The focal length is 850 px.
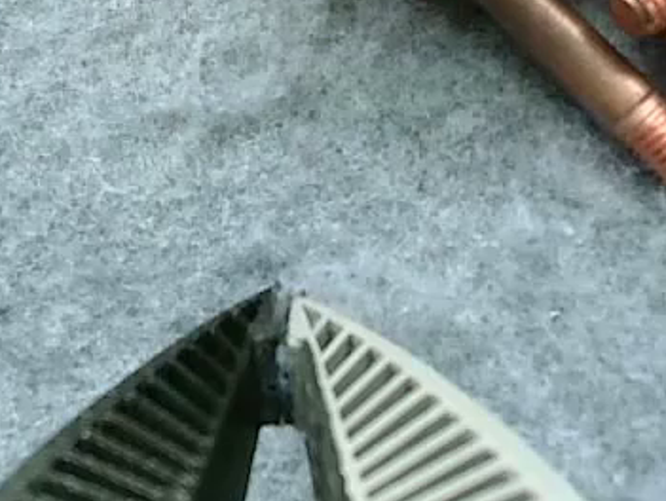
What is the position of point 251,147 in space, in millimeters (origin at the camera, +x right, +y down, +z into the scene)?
(-14, -18, 149)

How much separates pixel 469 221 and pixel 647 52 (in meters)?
0.039

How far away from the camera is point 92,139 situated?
0.156m

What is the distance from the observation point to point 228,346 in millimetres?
120

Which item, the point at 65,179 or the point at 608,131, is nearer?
the point at 608,131

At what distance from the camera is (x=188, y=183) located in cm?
15.1

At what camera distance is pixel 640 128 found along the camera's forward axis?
12.8 cm

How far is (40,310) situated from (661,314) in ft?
0.345

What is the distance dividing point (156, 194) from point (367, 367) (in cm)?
5.8

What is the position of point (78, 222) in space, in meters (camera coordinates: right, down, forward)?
(-0.046, -0.005, 0.155)

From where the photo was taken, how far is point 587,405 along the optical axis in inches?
5.26

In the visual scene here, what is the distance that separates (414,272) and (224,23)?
56 mm

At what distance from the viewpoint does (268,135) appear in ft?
0.486

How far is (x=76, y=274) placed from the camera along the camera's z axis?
154 mm

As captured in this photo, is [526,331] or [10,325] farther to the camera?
[10,325]

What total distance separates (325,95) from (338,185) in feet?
0.052

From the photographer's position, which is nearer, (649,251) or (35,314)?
(649,251)

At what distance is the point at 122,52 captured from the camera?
156 mm

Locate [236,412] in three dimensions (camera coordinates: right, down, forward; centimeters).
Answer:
(-1.2, 2.1, 11.2)

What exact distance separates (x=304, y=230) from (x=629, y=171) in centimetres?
5.3

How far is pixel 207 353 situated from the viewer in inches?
4.68
